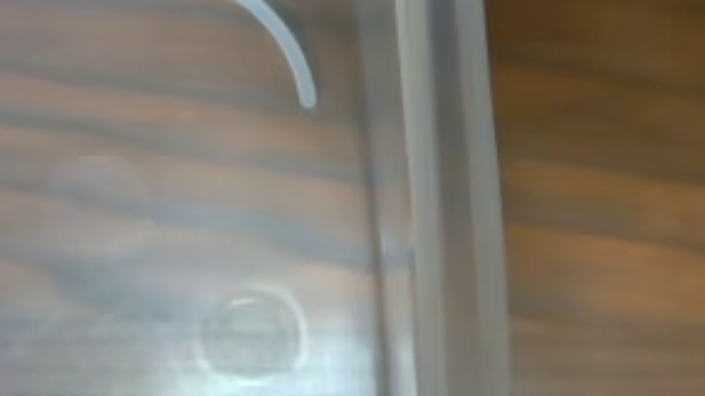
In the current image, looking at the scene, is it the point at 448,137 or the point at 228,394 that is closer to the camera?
the point at 448,137

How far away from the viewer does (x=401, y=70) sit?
0.15 metres

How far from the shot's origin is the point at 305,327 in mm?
170

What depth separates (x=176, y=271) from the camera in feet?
0.56

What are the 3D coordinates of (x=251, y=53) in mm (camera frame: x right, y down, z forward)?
(-19, -28, 165)

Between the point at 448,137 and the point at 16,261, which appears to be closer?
the point at 448,137

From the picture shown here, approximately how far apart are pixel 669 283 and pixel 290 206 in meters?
0.08

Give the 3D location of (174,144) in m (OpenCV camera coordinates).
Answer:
(-0.035, -0.010, 0.168)

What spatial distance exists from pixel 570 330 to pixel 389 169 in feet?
0.18

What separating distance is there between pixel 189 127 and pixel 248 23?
0.02m

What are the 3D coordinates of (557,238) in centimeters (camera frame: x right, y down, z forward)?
(4.4, 0.9, 16.6)

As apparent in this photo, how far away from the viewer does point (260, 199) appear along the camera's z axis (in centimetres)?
16.8

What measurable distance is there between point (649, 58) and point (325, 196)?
0.07 meters

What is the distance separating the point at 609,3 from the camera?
16.1 cm

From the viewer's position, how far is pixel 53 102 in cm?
16.8

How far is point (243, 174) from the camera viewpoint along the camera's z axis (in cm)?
16.8

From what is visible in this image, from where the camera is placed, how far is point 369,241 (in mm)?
164

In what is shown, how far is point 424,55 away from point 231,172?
1.82 inches

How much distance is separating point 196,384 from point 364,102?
69mm

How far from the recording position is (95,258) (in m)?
0.17
